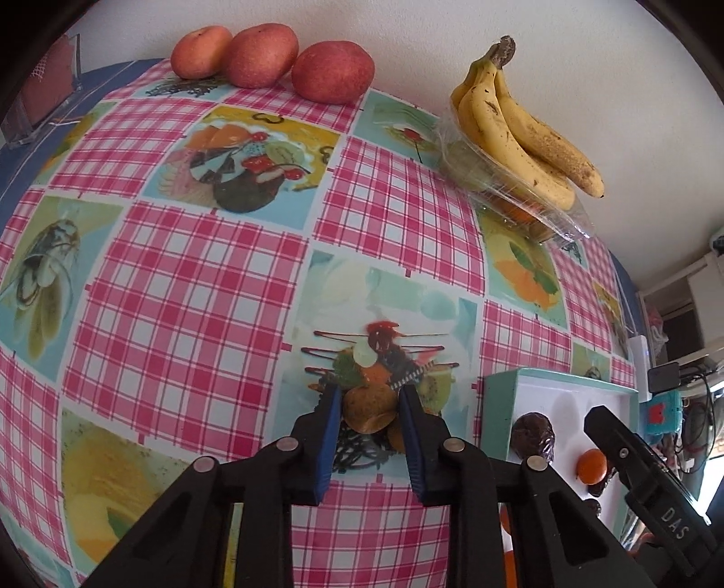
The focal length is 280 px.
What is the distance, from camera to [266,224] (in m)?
0.14

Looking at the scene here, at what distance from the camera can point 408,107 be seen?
0.844 ft

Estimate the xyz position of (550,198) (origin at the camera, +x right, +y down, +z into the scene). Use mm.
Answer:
(165, -108, 192)

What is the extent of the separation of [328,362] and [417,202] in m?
0.13

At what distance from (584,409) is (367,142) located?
0.33 meters

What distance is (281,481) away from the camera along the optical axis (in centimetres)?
6.1

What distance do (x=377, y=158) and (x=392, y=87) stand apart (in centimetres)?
15.9

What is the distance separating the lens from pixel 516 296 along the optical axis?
200 mm

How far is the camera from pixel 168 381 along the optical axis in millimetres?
107

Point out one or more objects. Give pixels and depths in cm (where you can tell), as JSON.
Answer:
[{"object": "checked tablecloth", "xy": [190, 281], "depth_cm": 12.4}, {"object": "clear holder", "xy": [41, 91]}, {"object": "small brown walnut-like fruit", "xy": [368, 414], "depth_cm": 11.7}]

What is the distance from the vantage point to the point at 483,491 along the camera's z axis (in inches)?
2.12

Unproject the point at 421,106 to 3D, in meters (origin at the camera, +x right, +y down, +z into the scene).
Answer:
(0.068, -0.263, 0.266)

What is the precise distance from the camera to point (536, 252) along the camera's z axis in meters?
0.24

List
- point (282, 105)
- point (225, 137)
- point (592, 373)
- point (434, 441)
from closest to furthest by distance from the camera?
point (434, 441)
point (225, 137)
point (282, 105)
point (592, 373)

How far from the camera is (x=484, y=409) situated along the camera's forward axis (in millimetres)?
160

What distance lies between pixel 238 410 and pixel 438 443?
0.09 metres

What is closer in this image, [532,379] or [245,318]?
[245,318]

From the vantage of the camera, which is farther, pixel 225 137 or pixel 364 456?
pixel 225 137
